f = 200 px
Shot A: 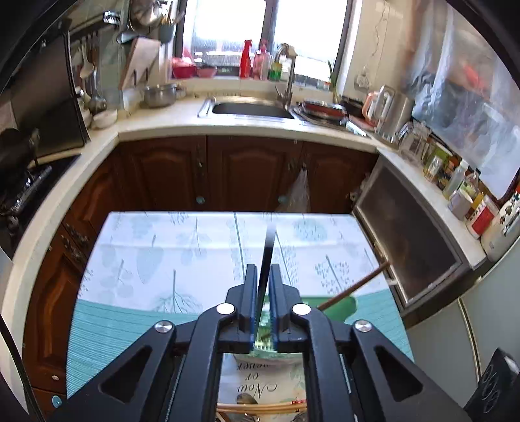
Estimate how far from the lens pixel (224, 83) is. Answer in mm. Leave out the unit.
938
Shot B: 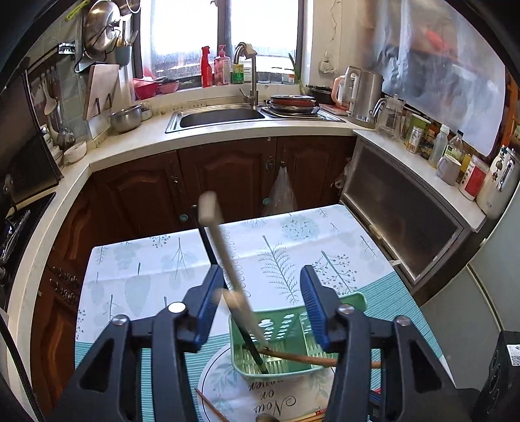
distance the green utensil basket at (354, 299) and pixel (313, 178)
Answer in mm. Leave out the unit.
770
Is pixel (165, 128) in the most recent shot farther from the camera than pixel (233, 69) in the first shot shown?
No
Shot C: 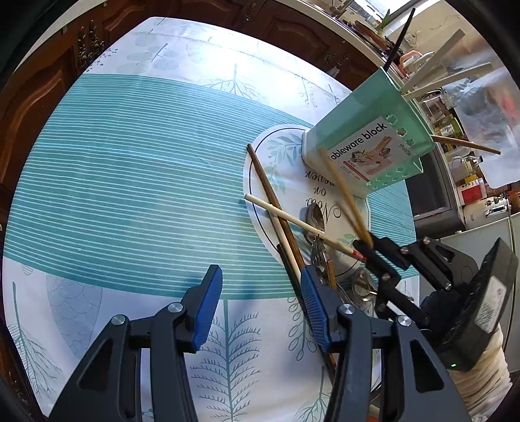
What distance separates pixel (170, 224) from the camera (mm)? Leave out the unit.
147
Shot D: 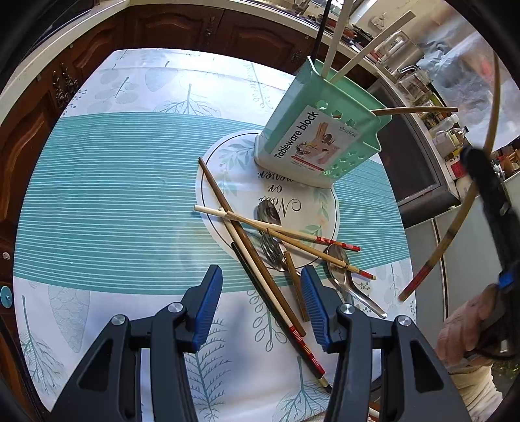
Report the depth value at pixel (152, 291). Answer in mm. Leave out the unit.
157
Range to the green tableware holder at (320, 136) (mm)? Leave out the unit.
186
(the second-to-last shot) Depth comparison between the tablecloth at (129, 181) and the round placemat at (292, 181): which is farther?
round placemat
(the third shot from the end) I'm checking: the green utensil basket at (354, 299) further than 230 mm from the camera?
No
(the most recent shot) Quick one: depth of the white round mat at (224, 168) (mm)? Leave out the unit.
230
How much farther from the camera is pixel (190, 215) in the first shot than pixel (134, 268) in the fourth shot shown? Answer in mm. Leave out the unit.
285
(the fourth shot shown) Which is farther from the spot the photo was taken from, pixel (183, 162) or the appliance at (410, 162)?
appliance at (410, 162)
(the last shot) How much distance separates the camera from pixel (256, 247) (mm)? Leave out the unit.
212
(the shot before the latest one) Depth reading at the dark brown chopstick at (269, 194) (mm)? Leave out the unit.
192
